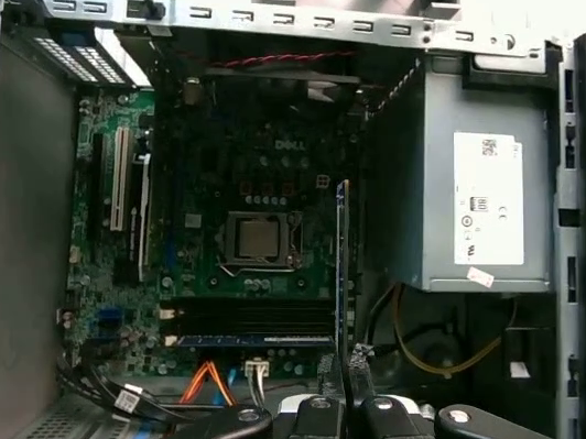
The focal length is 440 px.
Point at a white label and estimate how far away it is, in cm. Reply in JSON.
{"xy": [489, 236], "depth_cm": 25.7}
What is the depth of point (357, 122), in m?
0.401
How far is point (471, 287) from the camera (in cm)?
25.4
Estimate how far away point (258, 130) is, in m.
0.389
